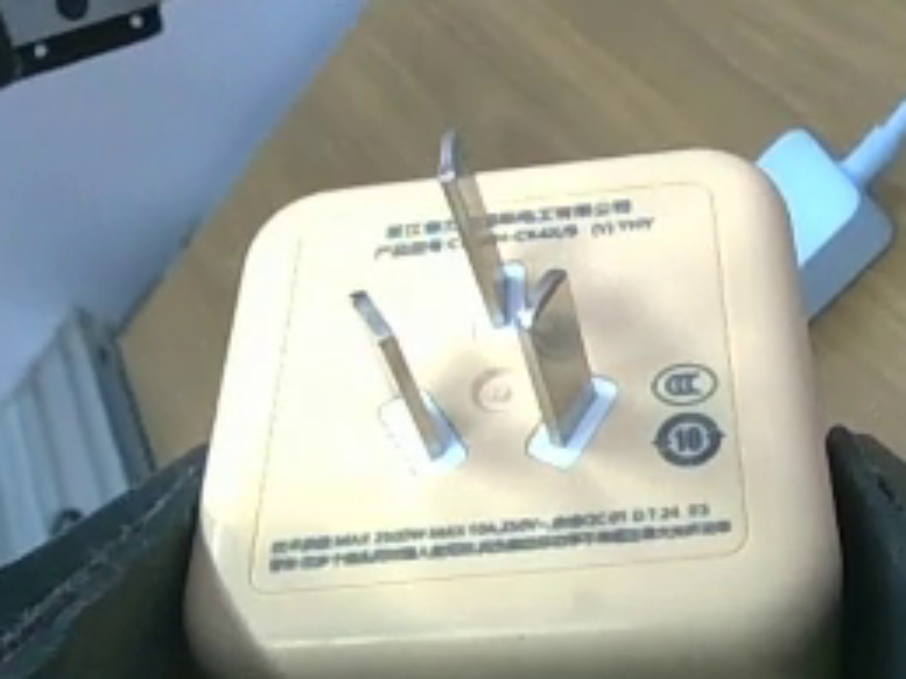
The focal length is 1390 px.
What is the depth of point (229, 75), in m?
0.786
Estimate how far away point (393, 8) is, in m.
0.705
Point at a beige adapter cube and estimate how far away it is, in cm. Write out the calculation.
Position in the image: (515, 649)
Endpoints: (204, 541), (825, 495)
Size in pixels = √((825 − 204)² + (541 − 495)²) = 623 px
Physical size ≈ 5.2 cm
Depth = focal length × physical size / size in pixels = 1390 × 5.2 / 623 = 11.6 cm
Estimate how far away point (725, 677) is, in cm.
10.9
